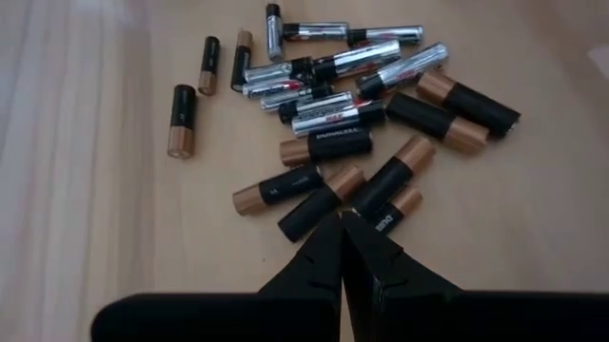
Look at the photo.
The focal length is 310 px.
If objects in the photo were listed from top to bottom, which of the copper-topped battery @ x=181, y=146 or the silvery battery @ x=299, y=31 would come earlier? the silvery battery
Suppose a light puff of air blows the silvery battery @ x=299, y=31 slightly toward the camera's left. Do the silvery battery @ x=299, y=31 and the copper-topped battery @ x=181, y=146 end up closer together or further apart? closer together
Which way could the black-and-copper battery @ x=441, y=89 slide in the image and risk hitting the copper-topped battery @ x=181, y=146, right or left? left
